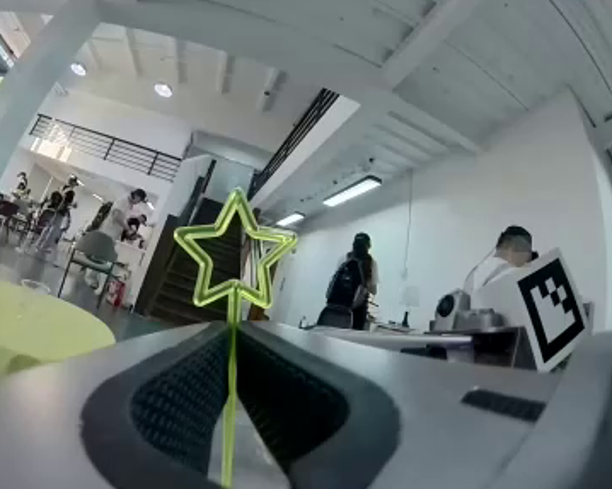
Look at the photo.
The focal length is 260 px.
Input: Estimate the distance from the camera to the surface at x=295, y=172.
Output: 11.1 feet
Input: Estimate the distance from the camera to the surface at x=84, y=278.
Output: 9.3 feet
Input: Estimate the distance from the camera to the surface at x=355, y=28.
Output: 4.8 feet
